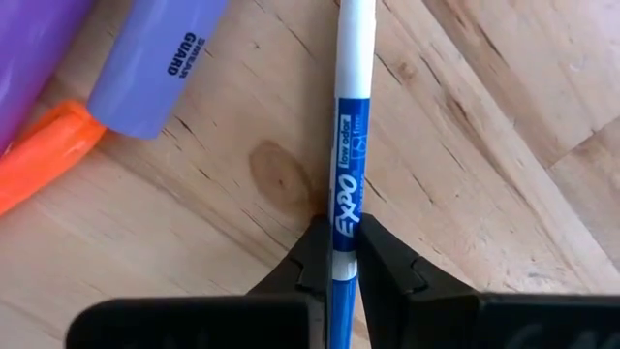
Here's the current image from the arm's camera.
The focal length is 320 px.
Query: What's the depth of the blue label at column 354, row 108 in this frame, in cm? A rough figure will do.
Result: ~8 cm.
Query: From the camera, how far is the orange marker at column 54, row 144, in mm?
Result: ~85 mm.
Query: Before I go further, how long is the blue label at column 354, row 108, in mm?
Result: ~44 mm.
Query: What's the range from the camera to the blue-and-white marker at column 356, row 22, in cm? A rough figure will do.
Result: ~8 cm.
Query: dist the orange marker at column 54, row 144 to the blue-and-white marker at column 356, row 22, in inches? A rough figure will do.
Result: ~3 in.
